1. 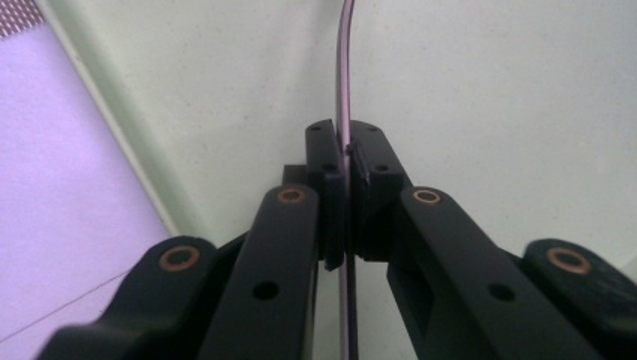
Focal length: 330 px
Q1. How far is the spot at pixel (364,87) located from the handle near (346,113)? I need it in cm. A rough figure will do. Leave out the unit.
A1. 3

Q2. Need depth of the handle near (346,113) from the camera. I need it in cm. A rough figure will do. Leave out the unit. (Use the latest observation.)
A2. 10

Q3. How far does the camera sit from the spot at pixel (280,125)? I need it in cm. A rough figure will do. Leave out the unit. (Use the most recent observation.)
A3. 12

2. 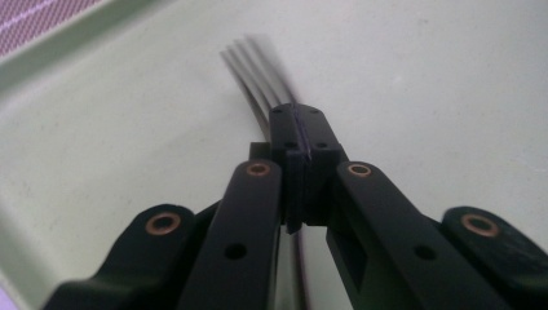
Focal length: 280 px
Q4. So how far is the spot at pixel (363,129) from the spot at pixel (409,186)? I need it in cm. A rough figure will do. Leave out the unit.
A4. 3

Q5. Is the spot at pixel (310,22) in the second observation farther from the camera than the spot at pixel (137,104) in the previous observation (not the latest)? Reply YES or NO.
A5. YES

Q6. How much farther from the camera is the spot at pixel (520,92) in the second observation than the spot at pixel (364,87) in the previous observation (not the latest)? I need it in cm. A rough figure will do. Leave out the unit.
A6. 2

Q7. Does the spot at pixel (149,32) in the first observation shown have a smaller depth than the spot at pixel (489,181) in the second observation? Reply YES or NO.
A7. YES

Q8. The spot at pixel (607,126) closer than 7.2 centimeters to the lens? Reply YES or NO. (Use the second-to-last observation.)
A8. NO

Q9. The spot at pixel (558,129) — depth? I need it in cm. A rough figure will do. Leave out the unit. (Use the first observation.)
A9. 14

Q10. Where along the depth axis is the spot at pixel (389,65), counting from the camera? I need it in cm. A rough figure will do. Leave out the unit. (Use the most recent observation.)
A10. 14

